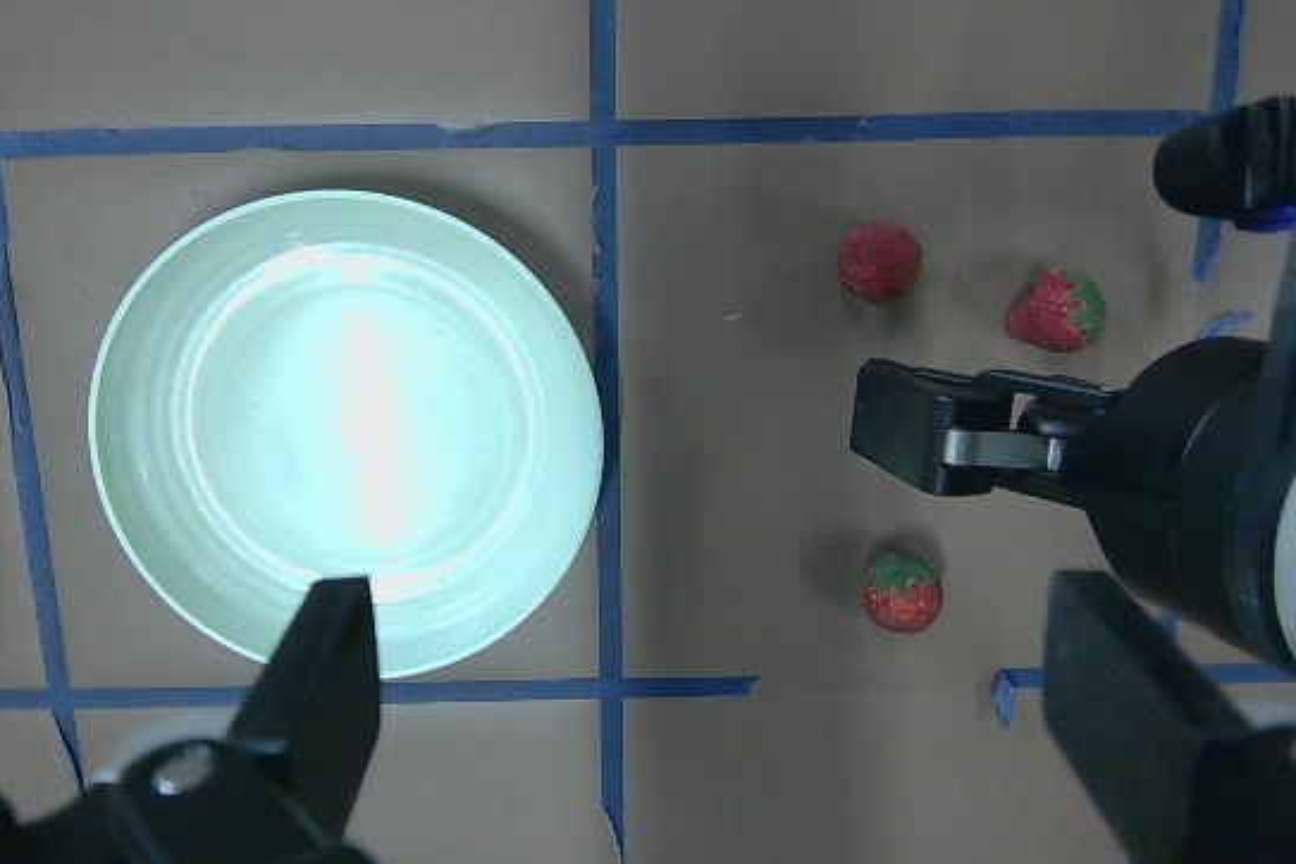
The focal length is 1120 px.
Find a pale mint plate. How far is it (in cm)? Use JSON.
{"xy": [340, 387], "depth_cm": 44.4}
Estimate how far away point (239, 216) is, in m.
0.414
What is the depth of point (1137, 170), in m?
0.435
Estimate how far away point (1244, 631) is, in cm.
23.8
